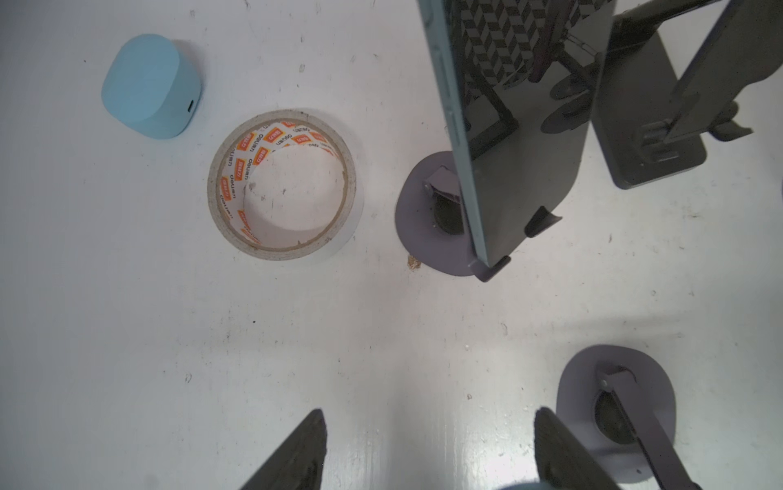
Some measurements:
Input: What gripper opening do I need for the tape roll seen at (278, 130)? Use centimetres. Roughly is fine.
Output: 10
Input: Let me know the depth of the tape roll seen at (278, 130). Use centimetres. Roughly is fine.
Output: 19
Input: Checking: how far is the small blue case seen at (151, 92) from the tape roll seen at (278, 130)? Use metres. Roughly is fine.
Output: 0.08
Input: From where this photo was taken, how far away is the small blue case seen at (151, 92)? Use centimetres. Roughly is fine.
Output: 18
